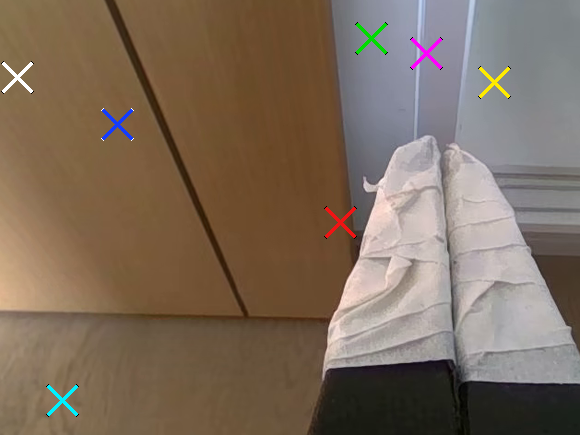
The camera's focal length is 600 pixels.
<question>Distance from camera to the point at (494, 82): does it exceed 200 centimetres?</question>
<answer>no</answer>
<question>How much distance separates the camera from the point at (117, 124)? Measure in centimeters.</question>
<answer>Close to 56.7 centimetres.</answer>
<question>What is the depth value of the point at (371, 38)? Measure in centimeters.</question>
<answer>Somewhere near 59.0 centimetres.</answer>
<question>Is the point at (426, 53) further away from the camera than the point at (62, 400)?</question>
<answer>no</answer>
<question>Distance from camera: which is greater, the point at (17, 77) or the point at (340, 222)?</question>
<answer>That would be the point at (340, 222).</answer>
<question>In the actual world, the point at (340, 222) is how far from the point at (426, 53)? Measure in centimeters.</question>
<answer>It comes to 20.2 centimetres.</answer>
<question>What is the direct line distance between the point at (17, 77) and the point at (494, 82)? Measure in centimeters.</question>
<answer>Approximately 72.3 centimetres.</answer>
